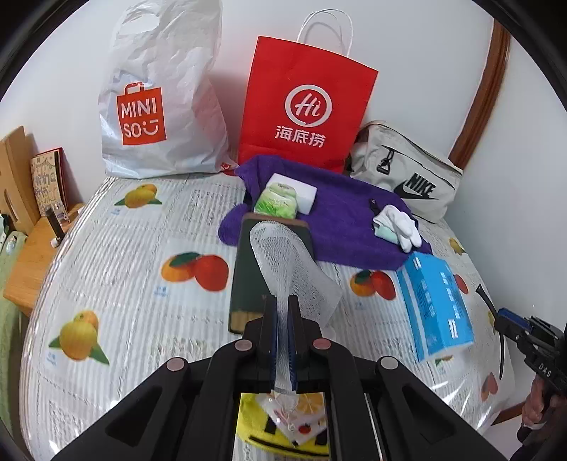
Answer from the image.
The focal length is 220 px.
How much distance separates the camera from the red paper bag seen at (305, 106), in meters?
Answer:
About 0.335m
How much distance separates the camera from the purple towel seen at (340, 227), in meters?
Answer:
About 0.361m
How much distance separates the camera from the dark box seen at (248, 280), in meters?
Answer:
About 0.185m
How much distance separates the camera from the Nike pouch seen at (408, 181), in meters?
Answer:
About 0.431m
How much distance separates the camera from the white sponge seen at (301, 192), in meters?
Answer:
About 0.347m
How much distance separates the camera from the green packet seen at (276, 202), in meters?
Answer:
About 0.311m
